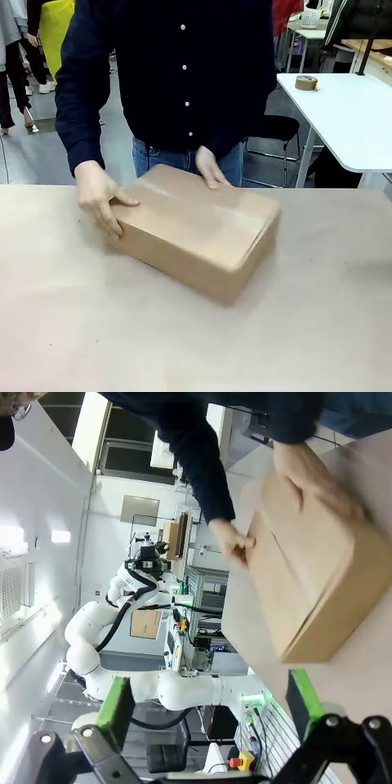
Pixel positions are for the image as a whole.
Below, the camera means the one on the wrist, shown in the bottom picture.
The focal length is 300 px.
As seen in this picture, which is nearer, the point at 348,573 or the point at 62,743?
the point at 62,743

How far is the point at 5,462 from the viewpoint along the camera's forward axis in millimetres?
2273

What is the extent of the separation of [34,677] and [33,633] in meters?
0.582

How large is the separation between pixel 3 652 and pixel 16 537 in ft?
3.972

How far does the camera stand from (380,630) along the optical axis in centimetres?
38.7

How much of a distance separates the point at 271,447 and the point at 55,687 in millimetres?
4265

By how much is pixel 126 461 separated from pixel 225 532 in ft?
16.755

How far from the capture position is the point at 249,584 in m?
0.937

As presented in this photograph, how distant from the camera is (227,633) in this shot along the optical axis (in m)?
1.095

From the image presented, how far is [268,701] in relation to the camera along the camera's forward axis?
3.148 ft

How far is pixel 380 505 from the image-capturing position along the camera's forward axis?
1.318 ft

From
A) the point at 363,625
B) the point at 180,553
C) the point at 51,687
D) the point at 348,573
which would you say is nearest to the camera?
the point at 348,573

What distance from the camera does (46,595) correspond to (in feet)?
12.189

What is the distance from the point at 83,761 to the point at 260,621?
0.769 metres

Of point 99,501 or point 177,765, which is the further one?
point 99,501

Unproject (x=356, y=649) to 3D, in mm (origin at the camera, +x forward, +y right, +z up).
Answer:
(433, 265, -101)

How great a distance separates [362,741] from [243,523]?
1.013 meters

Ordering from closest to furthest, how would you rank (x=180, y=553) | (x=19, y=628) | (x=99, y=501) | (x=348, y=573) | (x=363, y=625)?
(x=348, y=573) → (x=363, y=625) → (x=180, y=553) → (x=19, y=628) → (x=99, y=501)

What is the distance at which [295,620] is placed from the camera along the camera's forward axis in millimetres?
451

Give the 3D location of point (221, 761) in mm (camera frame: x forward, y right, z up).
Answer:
(1058, 104, -704)

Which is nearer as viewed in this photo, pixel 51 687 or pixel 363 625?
pixel 363 625

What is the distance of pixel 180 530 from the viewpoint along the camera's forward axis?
2237 millimetres

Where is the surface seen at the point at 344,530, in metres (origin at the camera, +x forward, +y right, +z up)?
(0.356, 0.199, 0.078)
